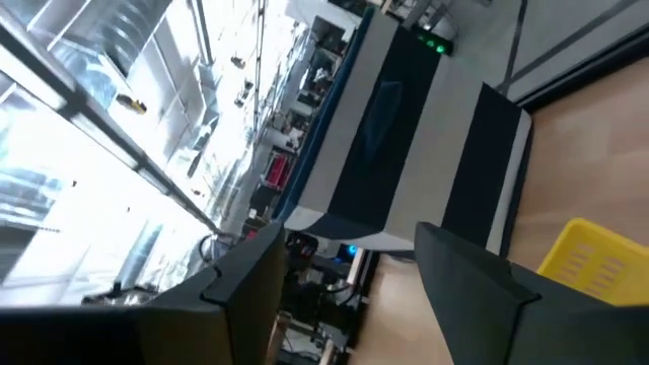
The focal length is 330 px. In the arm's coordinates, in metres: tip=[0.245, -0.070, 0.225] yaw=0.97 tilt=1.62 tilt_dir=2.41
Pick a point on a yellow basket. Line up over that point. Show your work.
Yellow basket: pixel (595, 262)
Spot straight below the gripper: right of the picture
Offset right in the picture: about 0.005 m (as if seen from straight overhead; perspective puts the point's pixel left of the landing spot)
Offset up in the picture: about 0.129 m
Picture right, in the arm's axes = (cos(yaw), sin(yaw)) = (cos(0.97), sin(0.97)) = (0.565, 0.825)
Picture up, in the arm's axes = (-sin(yaw), cos(yaw)) = (-0.825, 0.565)
Move = offset right * picture right + offset up * picture up = 0.005 * (0.565, 0.825) + 0.129 * (-0.825, 0.565) = (-0.104, 0.077) m
Target = tip + move = (0.245, -0.070) + (-0.104, 0.077) = (0.141, 0.007) m
Distance to move = sqrt((-0.104)^2 + 0.077^2) = 0.129 m
Lined up before moving (within 0.02 m)? 0.129 >= 0.02, so no
